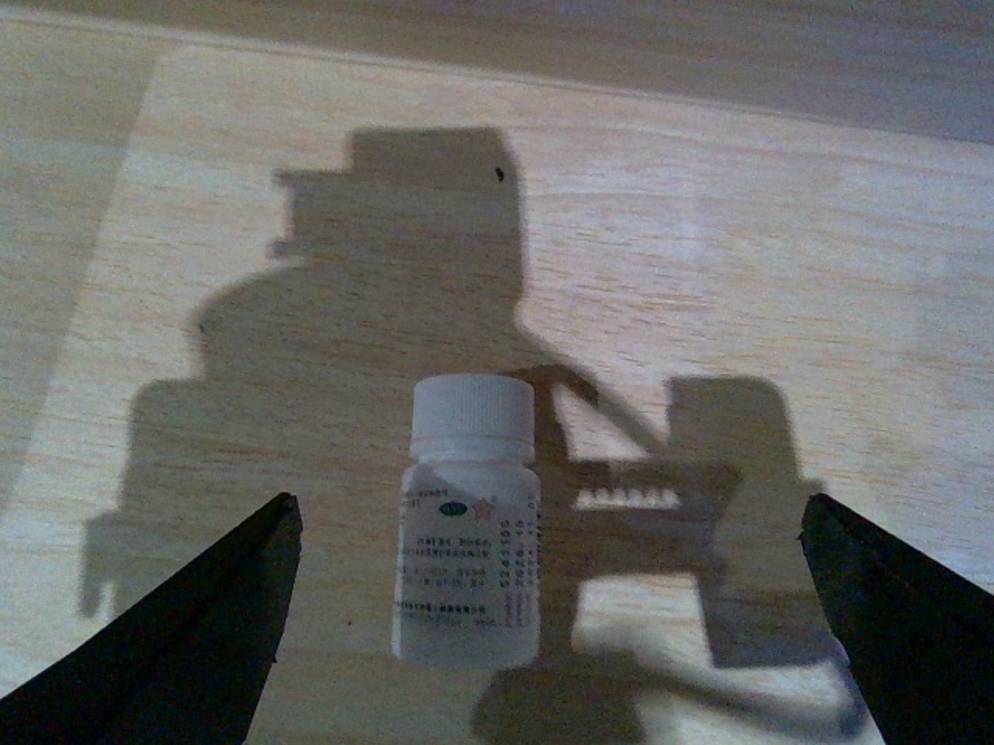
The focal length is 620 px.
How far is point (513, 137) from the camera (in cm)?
17.5
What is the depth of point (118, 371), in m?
0.154
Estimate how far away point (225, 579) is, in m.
0.077
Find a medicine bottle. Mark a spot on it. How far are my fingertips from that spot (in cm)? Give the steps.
Where the fingertips would meet: at (546, 518), depth ≈ 10.0 cm
Medicine bottle: at (469, 530), depth ≈ 11.6 cm
Forward = object depth - fingertip depth = 11.6 - 10.0 = 1.6 cm
Right of the fingertips ≈ -1.3 cm
Down from the fingertips ≈ 0.6 cm
Distance = √(forward² + right² + down²) = √(1.6² + (-1.3)² + 0.6²) = 2.1 cm
